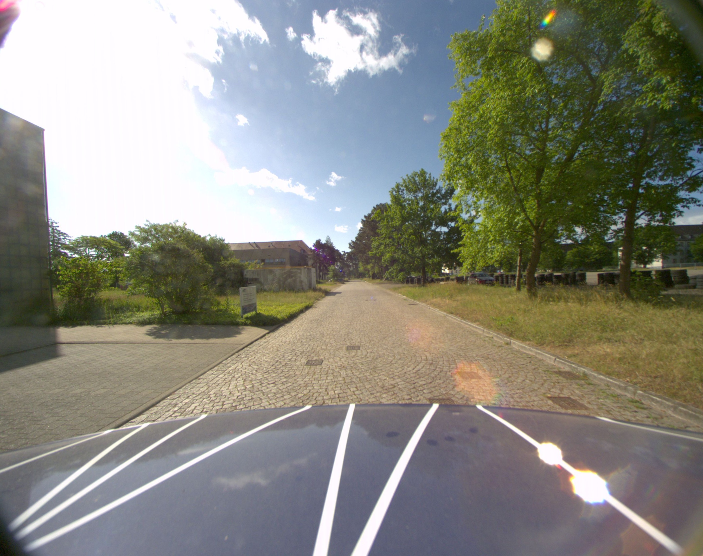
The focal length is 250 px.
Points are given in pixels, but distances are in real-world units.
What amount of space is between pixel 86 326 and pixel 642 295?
17.2m

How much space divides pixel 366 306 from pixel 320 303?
159 inches

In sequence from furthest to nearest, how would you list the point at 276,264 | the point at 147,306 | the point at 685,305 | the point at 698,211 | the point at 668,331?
the point at 276,264, the point at 147,306, the point at 698,211, the point at 685,305, the point at 668,331

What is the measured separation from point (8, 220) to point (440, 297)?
2247 cm

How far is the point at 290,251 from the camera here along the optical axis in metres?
67.6

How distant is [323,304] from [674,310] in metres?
13.7

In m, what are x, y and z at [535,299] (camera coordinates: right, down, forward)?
(7.14, 0.74, 9.66)

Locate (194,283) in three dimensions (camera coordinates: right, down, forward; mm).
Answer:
(-6304, 88, 9792)

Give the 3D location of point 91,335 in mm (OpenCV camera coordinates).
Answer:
(-7836, 1635, 7391)

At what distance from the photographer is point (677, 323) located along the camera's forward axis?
526 cm

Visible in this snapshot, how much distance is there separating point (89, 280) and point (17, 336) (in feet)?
13.1

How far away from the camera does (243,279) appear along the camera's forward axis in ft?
78.6

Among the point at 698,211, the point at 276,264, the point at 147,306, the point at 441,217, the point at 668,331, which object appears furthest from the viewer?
the point at 276,264

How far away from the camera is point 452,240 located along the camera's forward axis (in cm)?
2296

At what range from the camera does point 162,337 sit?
281 inches

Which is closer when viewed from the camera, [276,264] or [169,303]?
[169,303]

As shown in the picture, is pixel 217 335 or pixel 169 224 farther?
pixel 169 224

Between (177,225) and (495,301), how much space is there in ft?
88.3

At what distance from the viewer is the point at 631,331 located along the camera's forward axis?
5219 mm

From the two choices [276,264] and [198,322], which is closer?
[198,322]

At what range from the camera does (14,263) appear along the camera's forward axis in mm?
12629

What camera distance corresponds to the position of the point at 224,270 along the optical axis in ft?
71.3

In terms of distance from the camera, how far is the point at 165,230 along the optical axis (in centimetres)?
2180
